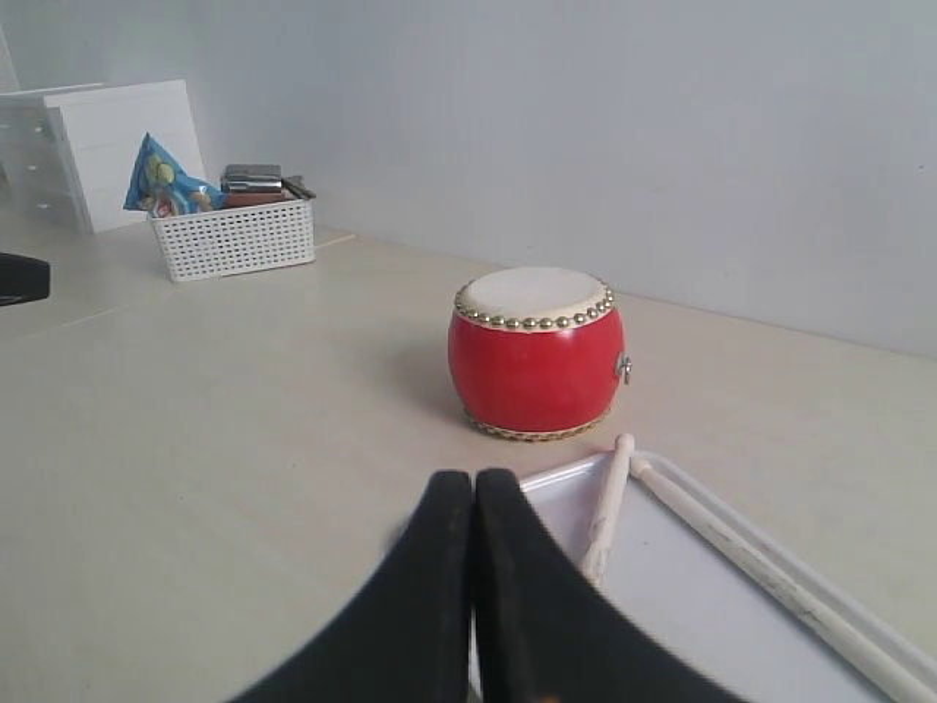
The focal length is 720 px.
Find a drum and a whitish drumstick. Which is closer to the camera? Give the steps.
Drum: pixel (538, 362), depth ≈ 51.5 cm
Whitish drumstick: pixel (844, 637), depth ≈ 35.7 cm
Comparison: 35.7 < 51.5
Closer to the camera: whitish drumstick
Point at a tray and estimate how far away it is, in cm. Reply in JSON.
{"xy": [668, 579], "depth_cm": 40.7}
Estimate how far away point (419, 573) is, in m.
0.084
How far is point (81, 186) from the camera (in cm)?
131.8
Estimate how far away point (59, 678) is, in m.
0.377
